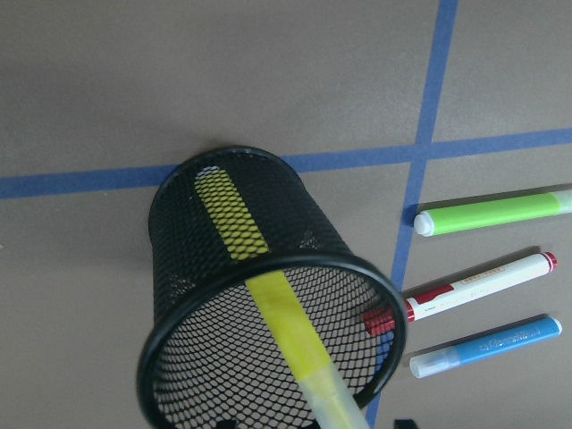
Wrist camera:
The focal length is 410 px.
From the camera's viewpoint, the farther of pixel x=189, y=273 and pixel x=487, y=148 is pixel x=487, y=148.
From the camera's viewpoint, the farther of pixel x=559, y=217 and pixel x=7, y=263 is pixel x=559, y=217.
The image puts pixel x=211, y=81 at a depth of 179 millimetres.
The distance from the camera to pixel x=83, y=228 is 194 millimetres.
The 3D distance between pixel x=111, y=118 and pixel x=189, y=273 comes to 82 millimetres.
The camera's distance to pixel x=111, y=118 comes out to 175 millimetres.
